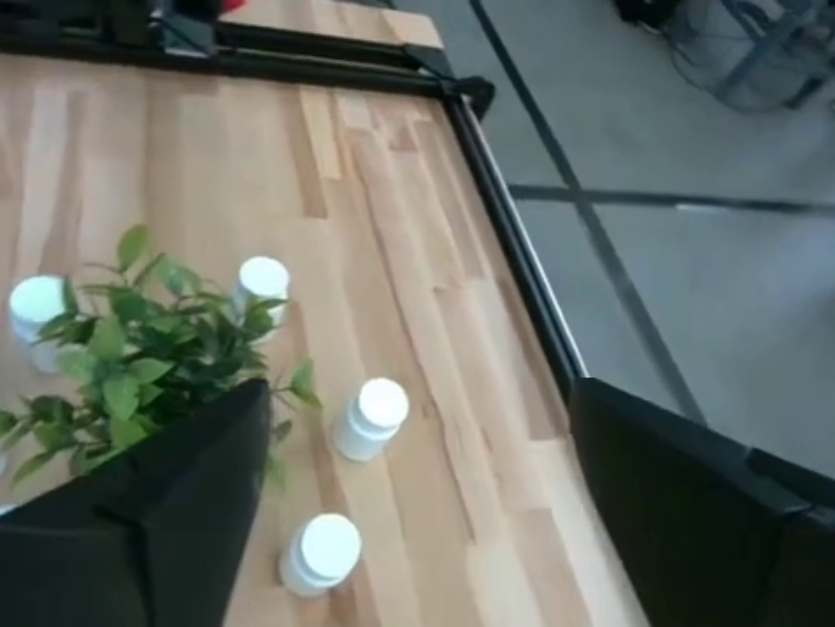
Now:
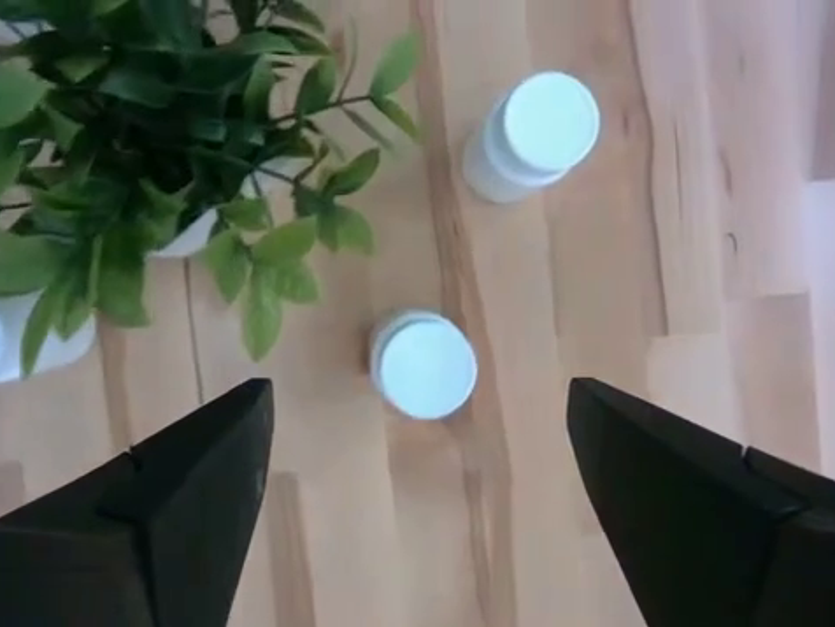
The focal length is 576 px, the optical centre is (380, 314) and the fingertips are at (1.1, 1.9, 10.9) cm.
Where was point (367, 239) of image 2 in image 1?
[282, 479]
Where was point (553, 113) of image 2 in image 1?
[384, 396]
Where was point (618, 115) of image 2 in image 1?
[419, 408]
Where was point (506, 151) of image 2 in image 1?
[362, 419]
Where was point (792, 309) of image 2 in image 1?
[544, 519]
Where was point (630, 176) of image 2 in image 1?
[433, 443]
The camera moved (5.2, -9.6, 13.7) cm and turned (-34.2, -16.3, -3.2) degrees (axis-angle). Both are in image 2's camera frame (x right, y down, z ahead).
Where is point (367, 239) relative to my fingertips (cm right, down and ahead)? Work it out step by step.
Match in image 1: (282, 479)
Lens distortion: small
Corrected for the turn = (282, 479) rotated by (34.2, 16.3, 3.2) degrees = (453, 121)
Parallax in y = 121 − 239 = -118 px
Pixels from centre = 121 − 314 = -193 px
Depth = (focal length × move down − pixels from centre × move ahead) ÷ parallax = (576 × (-9.6) − (-193) × 13.7) ÷ (-118) = (-5529.6 − (-2644.1)) ÷ (-118) = -2885.5 ÷ (-118) = 24.5 cm
Right of the camera = (x − centre x) × depth ÷ focal length = (367 − 380) × 24.5 ÷ 576 = -0.6 cm
Down from the camera = (y − centre y) × depth ÷ focal length = (239 − 314) × 24.5 ÷ 576 = -3.2 cm
Offset = (right, down, depth) − fingertips = (-0.6, -3.2, 24.5) − (1.1, 1.9, 10.9) = (-1.7, -5.1, 13.6) cm
Is that point where the fingertips would close? no
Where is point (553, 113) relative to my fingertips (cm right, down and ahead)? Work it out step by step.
Match in image 1: (384, 396)
Lens distortion: small
Corrected for the turn = (384, 396) rotated by (34.2, 16.3, 3.2) degrees = (573, 30)
Parallax in y = 30 − 113 = -83 px
Pixels from centre = 30 − 314 = -284 px
Depth = (focal length × move down − pixels from centre × move ahead) ÷ parallax = (576 × (-9.6) − (-284) × 13.7) ÷ (-83) = (-5529.6 − (-3890.8)) ÷ (-83) = -1638.8 ÷ (-83) = 19.7 cm
Right of the camera = (x − centre x) × depth ÷ focal length = (553 − 380) × 19.7 ÷ 576 = 5.9 cm
Down from the camera = (y − centre y) × depth ÷ focal length = (113 − 314) × 19.7 ÷ 576 = -6.9 cm
Offset = (right, down, depth) − fingertips = (5.9, -6.9, 19.7) − (1.1, 1.9, 10.9) = (4.8, -8.8, 8.8) cm
Is that point where the fingertips would close? no
